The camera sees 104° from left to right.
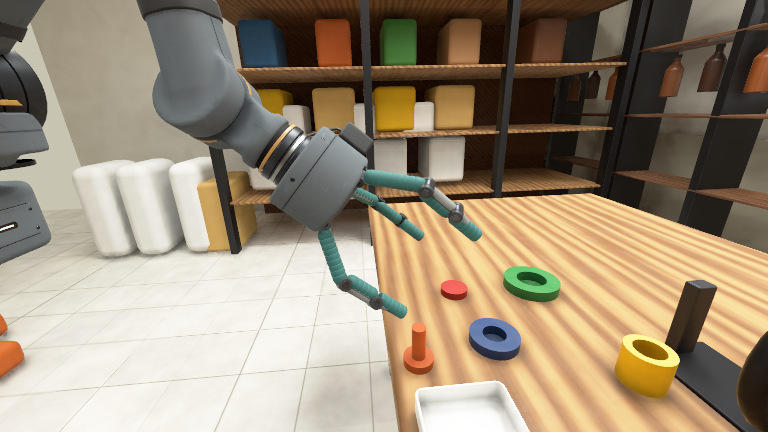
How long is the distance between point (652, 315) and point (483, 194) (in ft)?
10.64

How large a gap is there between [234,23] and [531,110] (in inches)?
123.68

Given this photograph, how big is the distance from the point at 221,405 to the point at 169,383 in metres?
0.31

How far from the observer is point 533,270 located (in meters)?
0.64

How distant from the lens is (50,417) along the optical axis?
121.6 centimetres

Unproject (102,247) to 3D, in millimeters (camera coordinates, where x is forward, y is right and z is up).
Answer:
(2516, -2340, -262)

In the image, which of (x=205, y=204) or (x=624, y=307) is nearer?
(x=624, y=307)

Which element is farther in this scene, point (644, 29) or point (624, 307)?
point (644, 29)

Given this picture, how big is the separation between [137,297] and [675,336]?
8.604 ft

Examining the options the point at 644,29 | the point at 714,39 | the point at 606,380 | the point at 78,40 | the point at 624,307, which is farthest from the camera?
the point at 78,40

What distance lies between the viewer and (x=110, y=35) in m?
3.03

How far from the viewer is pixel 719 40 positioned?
2079 mm

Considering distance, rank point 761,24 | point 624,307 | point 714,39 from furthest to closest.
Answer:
point 714,39
point 761,24
point 624,307

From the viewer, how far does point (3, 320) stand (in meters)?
1.68

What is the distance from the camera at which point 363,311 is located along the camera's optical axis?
5.942 ft

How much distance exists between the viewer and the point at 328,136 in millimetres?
299

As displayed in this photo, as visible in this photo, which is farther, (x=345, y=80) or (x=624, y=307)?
(x=345, y=80)

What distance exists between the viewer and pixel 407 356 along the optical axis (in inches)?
17.20

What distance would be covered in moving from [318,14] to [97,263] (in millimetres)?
2791

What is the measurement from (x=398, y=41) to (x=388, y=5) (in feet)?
0.89

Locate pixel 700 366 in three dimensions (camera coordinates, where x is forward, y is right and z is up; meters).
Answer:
(0.416, 0.435, -0.207)

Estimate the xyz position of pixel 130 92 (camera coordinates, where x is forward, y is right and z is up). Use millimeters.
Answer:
(3208, -2687, 1309)

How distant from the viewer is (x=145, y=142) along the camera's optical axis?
3378 millimetres
